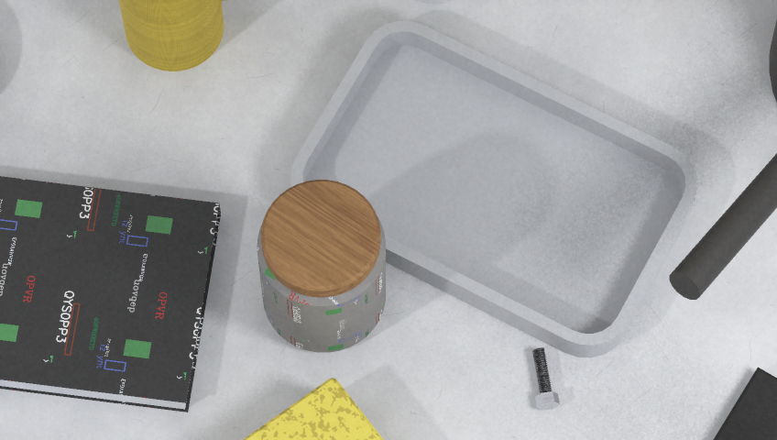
Is it more than 1m from the camera to the tray at x=502, y=186? Answer yes or no. Answer: yes
Would the bolt at x=543, y=382 be more than 0.9m from the camera in this shot? Answer yes or no. Answer: yes
depth from camera for the jar at x=322, y=266
In m, please. A rough figure will do. Leave out the unit. Answer: 1.6
How far is the point at x=403, y=241 from where the picture was taken? In m, please. A rough figure will do. Leave out the unit. Answer: 1.8
Estimate depth: the point at x=165, y=20. In m, please. A rough figure will do. Leave out the unit. Answer: 1.7
